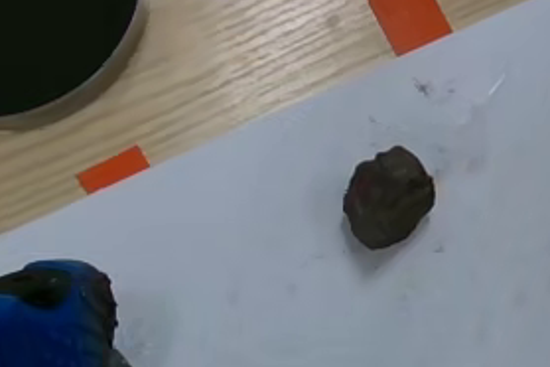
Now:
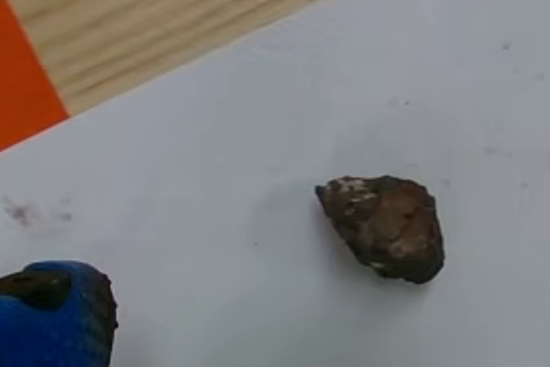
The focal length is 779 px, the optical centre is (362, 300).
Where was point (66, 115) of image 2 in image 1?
[451, 30]
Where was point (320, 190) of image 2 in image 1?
out of view
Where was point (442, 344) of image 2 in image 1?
out of view
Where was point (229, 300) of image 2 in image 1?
out of view
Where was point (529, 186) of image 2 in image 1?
out of view
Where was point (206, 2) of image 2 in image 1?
out of view
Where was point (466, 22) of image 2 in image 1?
out of view
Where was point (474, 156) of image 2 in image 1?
out of view
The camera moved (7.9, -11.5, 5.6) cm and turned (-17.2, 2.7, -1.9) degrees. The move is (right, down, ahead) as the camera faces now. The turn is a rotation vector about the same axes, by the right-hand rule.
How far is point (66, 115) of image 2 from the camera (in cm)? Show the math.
Match in image 1: (451, 30)
Lens distortion: small
With the camera's turn undone = (451, 30) rotated by (17.2, -2.7, 1.9) degrees = (440, -267)
Disparity in y = -267 − 115 = -382 px
Pixels from centre = -267 − 300 = -567 px
Depth = (focal length × move down − pixels from centre × move ahead) / disparity = (779 × (-11.5) − (-567) × 5.6) / (-382) = (-8958.5 − (-3175.2)) / (-382) = -5783.3 / (-382) = 15.1 cm
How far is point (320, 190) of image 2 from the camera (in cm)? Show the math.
Match in image 1: out of view, so can't triangulate
Depth ≈ 15.2 cm
